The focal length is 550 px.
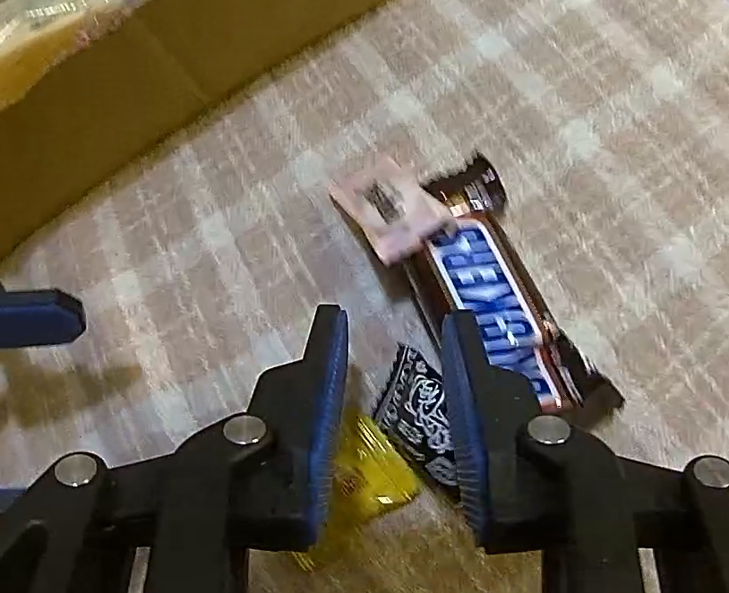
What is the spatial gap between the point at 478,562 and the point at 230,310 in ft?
0.356

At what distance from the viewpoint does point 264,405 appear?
0.094m

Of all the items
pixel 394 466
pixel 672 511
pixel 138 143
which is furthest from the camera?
pixel 138 143

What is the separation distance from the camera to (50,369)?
0.189 meters

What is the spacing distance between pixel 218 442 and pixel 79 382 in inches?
5.23

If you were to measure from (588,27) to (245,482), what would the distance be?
0.179 m

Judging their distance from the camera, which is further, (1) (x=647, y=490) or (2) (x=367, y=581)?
(2) (x=367, y=581)

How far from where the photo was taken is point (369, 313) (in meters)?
0.165

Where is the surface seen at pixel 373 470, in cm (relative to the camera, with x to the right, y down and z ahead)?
(0.2, 4.7, 14.4)

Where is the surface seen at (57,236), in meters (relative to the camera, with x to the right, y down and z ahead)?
(-0.128, -0.020, 0.204)

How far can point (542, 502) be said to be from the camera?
74 mm

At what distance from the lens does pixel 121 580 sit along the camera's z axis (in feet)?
0.242

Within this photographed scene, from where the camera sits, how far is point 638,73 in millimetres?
158

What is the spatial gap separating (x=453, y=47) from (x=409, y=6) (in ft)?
0.094

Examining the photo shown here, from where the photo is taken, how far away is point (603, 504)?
67 mm

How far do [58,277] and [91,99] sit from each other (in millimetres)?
75

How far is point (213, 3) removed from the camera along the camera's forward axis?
154 millimetres

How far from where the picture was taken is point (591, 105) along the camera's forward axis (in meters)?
0.161

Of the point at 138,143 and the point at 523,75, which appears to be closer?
the point at 523,75

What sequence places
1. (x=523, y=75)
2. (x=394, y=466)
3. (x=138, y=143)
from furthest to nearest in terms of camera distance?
(x=138, y=143), (x=523, y=75), (x=394, y=466)

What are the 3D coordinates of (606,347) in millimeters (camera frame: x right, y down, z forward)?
(66, 16, 143)

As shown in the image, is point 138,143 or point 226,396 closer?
point 226,396

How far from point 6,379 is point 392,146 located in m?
0.182
